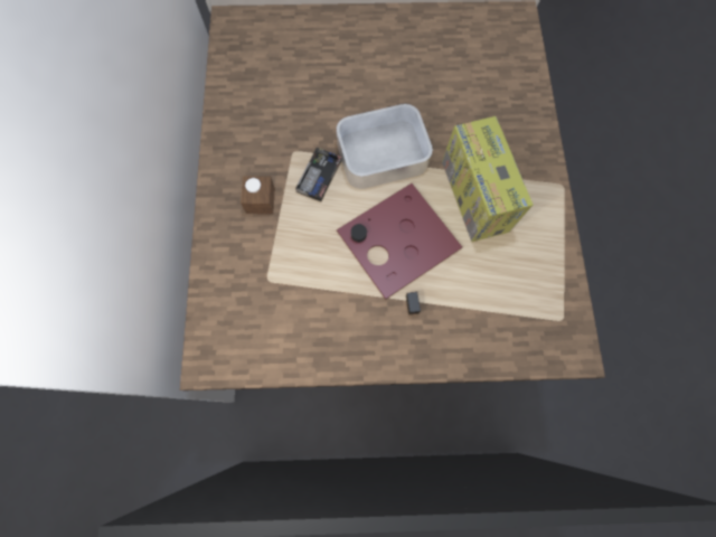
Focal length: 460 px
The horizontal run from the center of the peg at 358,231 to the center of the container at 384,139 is 22.0 centimetres.
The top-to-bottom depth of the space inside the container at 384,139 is 5.6 centimetres.
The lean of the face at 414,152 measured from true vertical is 89°.
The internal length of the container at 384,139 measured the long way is 18.5 centimetres.
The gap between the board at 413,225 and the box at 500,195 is 2.6 centimetres.
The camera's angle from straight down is 17°.
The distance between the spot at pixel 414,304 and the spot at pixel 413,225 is 19.3 centimetres.
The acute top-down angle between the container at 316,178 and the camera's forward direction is 21°.
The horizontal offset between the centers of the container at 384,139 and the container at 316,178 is 16.2 centimetres.
